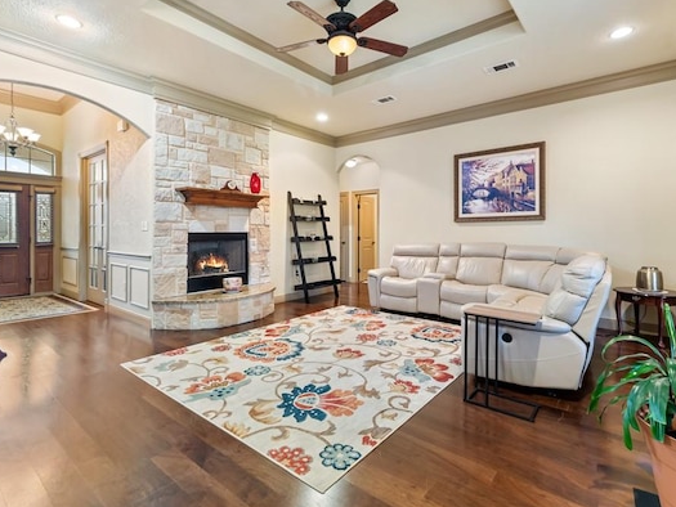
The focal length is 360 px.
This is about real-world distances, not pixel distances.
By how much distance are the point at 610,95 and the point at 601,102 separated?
0.10 m

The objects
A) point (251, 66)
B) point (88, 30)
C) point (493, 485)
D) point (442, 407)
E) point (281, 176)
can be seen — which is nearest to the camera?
point (493, 485)

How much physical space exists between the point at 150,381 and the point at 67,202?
18.5ft

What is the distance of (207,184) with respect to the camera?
5.01m

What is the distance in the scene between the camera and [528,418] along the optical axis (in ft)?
7.28

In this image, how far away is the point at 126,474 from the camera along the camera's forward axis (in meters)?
1.78

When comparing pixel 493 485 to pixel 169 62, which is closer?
pixel 493 485

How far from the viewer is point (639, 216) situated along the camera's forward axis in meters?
4.04

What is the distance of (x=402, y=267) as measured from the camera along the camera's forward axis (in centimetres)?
564

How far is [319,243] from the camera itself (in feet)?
22.5

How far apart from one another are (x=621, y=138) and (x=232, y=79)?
474cm

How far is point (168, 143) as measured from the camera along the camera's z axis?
4602mm

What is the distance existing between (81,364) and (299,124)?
15.5ft

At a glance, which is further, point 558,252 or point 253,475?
point 558,252

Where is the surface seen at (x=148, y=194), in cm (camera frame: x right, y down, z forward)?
(-241, -75, 467)

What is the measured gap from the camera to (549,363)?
248cm

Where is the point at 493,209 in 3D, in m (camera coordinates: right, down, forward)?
(2.31, -0.65, 5.17)

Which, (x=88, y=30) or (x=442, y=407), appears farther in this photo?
(x=88, y=30)

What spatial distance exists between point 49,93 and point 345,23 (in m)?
6.10

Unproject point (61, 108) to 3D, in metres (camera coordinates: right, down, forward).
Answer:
(-5.08, -2.66, 6.81)

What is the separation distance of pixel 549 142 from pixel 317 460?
482 centimetres

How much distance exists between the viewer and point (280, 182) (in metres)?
6.10

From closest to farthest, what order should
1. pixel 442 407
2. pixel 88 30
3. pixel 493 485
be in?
pixel 493 485 → pixel 442 407 → pixel 88 30
